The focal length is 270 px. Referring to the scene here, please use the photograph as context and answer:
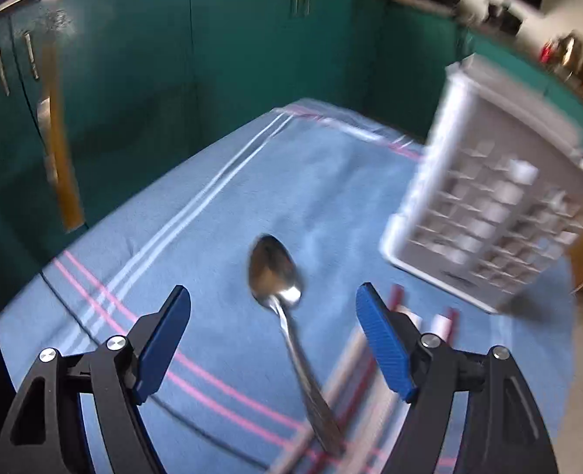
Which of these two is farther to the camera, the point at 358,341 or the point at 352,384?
the point at 358,341

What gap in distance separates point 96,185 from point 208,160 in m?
0.371

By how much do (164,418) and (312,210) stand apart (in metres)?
0.215

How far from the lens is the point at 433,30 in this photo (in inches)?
33.19

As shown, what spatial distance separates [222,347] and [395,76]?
145.0 centimetres

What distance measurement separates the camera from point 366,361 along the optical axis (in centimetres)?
17.0

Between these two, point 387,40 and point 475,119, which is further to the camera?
point 387,40

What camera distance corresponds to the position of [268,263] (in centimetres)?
20.6

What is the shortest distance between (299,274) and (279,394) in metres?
0.094

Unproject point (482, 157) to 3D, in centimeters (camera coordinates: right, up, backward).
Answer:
(10.4, 4.0, -11.3)

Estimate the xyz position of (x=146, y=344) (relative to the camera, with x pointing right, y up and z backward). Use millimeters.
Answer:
(-45, -35, -71)

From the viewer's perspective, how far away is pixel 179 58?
442 millimetres

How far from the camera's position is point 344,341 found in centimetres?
18.0

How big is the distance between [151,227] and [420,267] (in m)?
0.234

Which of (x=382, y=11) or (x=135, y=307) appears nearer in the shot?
(x=135, y=307)

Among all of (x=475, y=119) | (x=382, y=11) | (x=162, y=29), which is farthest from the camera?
(x=382, y=11)

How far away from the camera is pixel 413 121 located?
4.081 ft

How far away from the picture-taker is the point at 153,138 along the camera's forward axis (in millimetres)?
522

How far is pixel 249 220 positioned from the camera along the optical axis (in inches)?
9.48

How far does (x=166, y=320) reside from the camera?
0.086m

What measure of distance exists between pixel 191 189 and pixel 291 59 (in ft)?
2.236

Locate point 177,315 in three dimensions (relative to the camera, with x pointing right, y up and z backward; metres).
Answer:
(-0.044, -0.032, -0.096)

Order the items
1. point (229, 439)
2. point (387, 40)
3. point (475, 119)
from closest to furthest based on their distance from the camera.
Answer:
point (475, 119)
point (229, 439)
point (387, 40)
